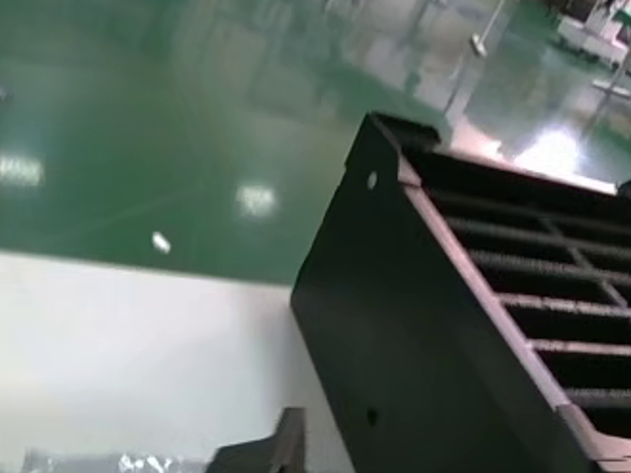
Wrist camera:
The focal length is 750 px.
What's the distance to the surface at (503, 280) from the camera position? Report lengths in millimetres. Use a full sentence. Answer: The surface at (503, 280) appears at a camera distance of 461 millimetres.
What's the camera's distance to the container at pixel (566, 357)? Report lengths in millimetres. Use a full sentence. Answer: The container at pixel (566, 357) is at a depth of 402 millimetres.
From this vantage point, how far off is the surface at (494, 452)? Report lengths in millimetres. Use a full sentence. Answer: Seen from the camera, the surface at (494, 452) lies at a depth of 348 millimetres.
